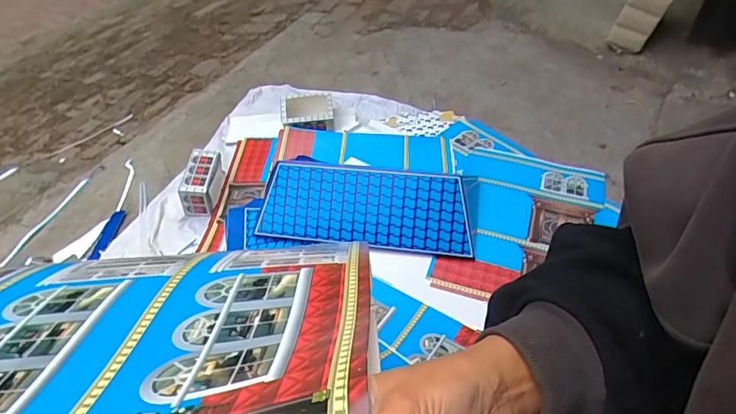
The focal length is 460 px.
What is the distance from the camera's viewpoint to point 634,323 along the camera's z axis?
1.010ft

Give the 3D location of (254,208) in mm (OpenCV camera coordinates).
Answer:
(-293, 3, 1174)

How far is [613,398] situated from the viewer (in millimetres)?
292

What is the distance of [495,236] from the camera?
1.09 m

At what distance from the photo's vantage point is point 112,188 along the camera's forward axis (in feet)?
4.26

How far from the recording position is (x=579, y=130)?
147.4 cm

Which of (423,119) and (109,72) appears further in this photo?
(109,72)

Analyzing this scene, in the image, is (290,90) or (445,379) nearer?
(445,379)

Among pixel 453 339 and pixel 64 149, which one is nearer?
pixel 453 339

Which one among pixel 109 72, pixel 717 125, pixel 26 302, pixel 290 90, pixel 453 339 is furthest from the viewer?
pixel 109 72

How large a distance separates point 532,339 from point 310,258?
0.28 metres

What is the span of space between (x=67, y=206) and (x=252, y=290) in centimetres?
111.9

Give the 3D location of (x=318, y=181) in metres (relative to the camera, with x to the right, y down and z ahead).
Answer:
(-0.118, -0.061, 1.094)

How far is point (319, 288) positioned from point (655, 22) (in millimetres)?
1948

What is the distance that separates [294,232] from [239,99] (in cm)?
66.8

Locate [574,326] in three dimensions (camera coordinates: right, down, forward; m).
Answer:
(0.135, 0.078, 0.297)

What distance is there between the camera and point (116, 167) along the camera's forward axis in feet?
4.50

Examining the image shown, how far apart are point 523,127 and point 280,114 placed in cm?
77.2

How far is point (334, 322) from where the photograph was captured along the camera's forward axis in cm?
36.4

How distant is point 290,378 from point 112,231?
3.551ft

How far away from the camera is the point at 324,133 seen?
1371mm

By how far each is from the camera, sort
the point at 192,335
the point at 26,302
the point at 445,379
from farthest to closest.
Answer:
the point at 26,302 > the point at 192,335 > the point at 445,379

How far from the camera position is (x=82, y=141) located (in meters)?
1.58
